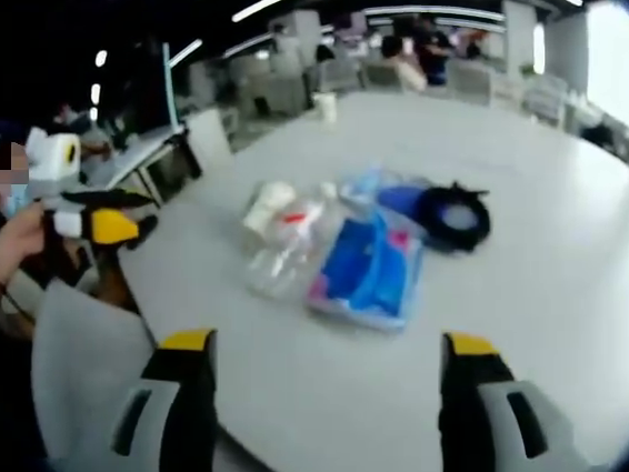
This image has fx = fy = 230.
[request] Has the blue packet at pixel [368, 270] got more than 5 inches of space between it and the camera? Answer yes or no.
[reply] yes
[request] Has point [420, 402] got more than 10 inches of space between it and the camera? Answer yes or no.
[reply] no
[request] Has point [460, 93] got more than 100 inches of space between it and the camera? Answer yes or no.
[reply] no
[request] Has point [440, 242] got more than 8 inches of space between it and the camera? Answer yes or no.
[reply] yes
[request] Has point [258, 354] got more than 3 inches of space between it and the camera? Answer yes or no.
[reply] yes
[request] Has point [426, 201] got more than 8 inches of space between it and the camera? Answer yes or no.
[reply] yes
